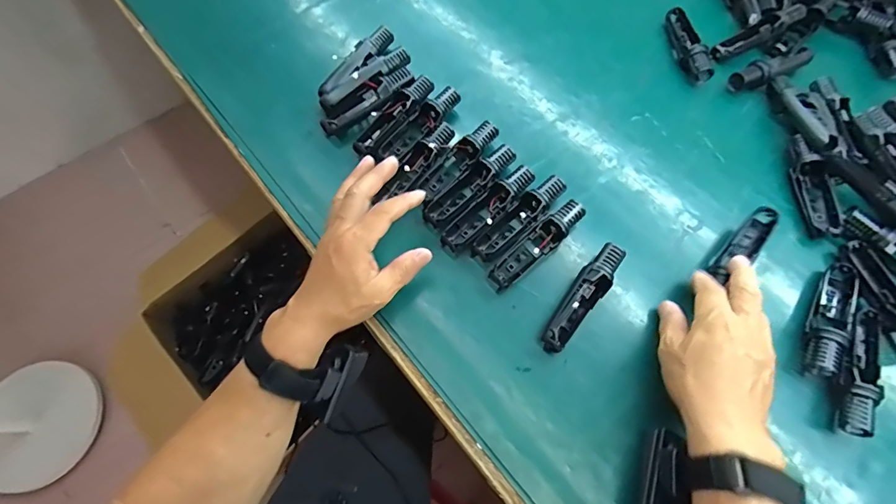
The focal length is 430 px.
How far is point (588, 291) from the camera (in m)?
0.397
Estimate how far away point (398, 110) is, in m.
0.477
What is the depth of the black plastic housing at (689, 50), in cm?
55.9
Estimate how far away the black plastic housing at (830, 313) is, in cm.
41.2
